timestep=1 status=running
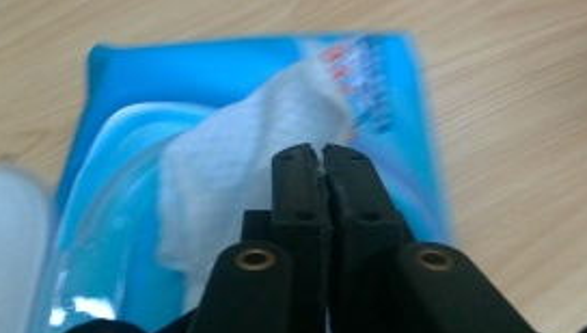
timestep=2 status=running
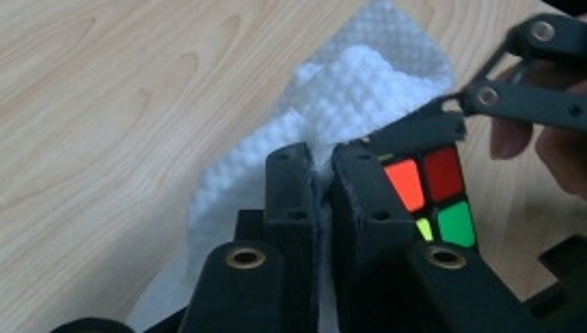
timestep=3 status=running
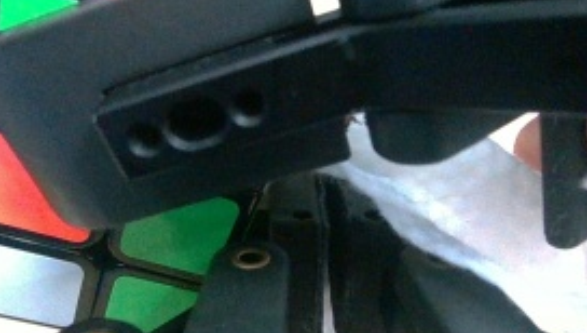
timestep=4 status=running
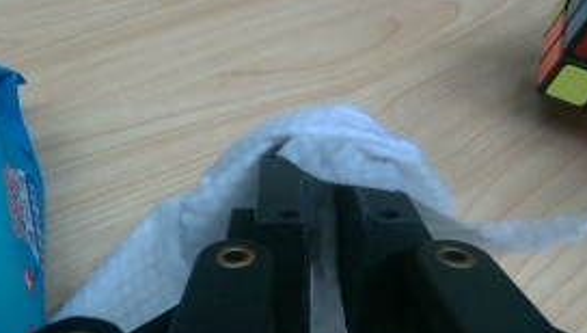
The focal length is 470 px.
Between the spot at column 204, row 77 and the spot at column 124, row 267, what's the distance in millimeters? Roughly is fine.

96

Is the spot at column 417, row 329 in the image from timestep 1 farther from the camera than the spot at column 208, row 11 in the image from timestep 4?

No

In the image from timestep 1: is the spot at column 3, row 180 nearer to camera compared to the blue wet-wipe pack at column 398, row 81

No

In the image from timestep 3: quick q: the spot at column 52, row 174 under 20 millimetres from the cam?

No

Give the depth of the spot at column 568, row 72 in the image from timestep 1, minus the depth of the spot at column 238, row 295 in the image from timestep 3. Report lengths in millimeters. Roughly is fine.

155

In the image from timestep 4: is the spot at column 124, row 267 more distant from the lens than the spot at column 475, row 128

No

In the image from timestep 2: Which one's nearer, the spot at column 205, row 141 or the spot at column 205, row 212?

spot at column 205, row 212

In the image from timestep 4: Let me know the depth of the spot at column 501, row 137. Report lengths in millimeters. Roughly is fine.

199

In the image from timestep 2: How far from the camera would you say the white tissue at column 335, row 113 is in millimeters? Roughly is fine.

118

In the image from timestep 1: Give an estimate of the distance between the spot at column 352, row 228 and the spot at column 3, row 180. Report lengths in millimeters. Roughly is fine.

194

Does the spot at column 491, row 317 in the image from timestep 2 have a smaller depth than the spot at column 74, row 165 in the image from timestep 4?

Yes

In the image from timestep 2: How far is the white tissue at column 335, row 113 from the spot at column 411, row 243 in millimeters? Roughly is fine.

49

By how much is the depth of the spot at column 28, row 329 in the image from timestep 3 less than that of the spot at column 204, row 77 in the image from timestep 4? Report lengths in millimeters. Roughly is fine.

50

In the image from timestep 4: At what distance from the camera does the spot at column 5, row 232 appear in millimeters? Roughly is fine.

102

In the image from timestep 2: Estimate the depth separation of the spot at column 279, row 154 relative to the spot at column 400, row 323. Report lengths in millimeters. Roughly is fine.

28

